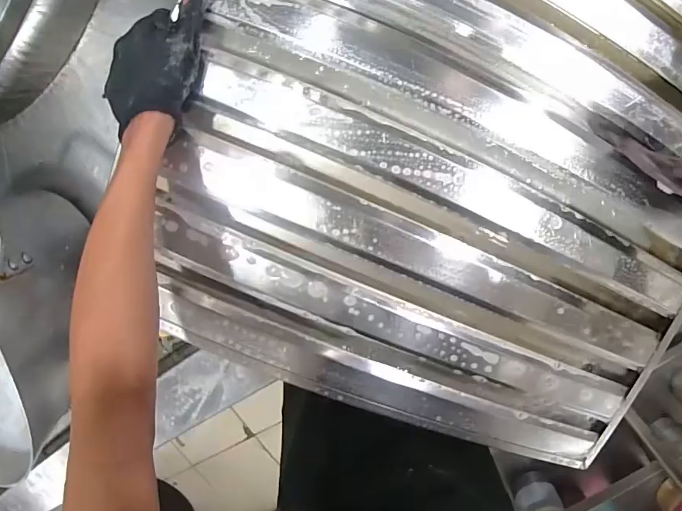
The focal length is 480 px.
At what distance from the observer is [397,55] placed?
1.290 feet

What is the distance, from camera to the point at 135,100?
371 mm

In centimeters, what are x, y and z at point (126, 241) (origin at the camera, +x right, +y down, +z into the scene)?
(-16.1, -1.3, 32.5)

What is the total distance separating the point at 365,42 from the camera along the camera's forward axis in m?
0.393

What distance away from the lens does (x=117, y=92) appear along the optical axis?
386mm

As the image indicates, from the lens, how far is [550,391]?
47.3cm

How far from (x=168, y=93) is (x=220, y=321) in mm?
225

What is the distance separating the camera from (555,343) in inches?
18.27

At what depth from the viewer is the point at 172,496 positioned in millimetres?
1620

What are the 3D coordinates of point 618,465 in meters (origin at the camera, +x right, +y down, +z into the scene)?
(0.924, 0.739, 1.320)

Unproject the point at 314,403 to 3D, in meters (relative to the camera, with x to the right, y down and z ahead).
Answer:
(-0.045, 0.205, 0.652)

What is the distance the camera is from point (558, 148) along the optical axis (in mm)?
401

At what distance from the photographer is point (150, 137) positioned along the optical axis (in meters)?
0.355
